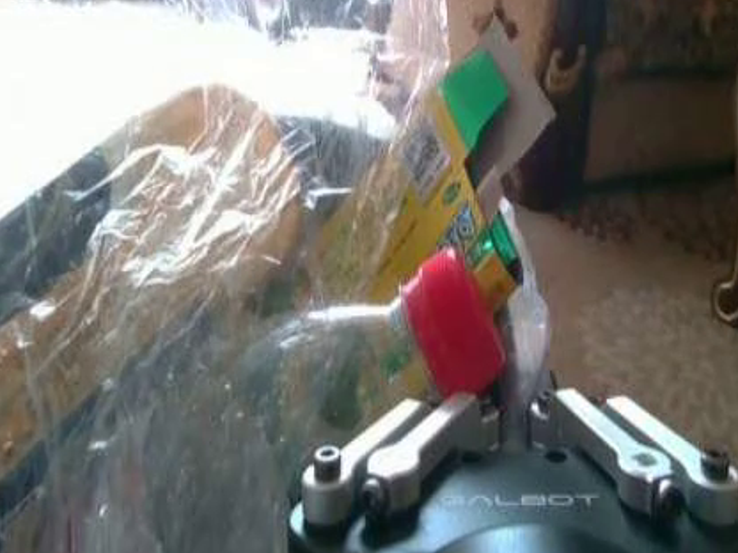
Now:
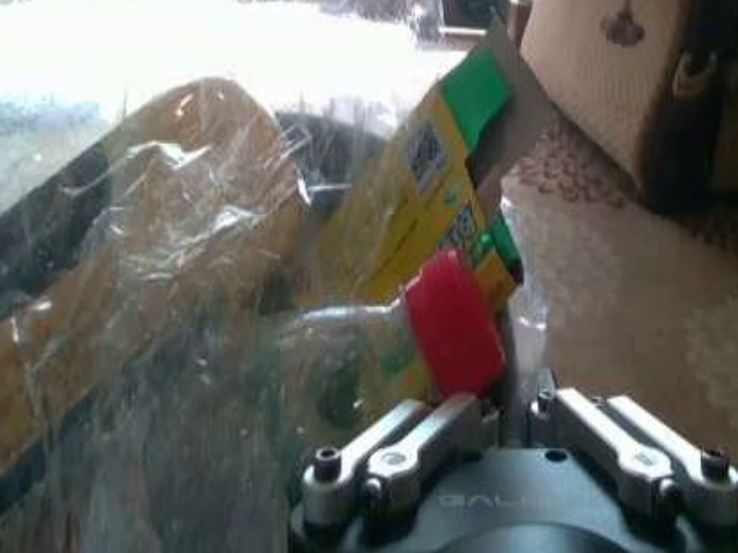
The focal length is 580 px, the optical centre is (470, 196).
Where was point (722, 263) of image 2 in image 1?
[604, 254]
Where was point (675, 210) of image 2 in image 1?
[553, 205]
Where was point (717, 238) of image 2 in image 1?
[595, 229]
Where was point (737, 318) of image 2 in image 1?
[624, 309]
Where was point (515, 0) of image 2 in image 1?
out of view
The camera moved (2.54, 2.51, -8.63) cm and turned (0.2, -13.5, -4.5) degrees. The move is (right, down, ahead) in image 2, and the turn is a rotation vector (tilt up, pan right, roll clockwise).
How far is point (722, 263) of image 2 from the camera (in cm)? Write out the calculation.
Same point in image 1: (604, 254)
Lens distortion: small, but non-square pixels can throw off triangulation
Estimated depth ~ 127.3 cm
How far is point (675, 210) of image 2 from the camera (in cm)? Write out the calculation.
Same point in image 1: (553, 205)
Lens distortion: small
With the camera's turn undone = (553, 205) rotated by (-0.2, 13.5, 4.5) degrees = (699, 220)
Disparity in x = 699 - 675 = 24 px
Pixels from centre = 699 - 470 = 229 px
Depth = (focal length * move right - pixels from centre * move ahead) / disparity = (580 * 2.54 - 229 * (-8.63)) / 24 = (1473.2 - (-1976.27)) / 24 = 3449.47 / 24 = 143.7 cm
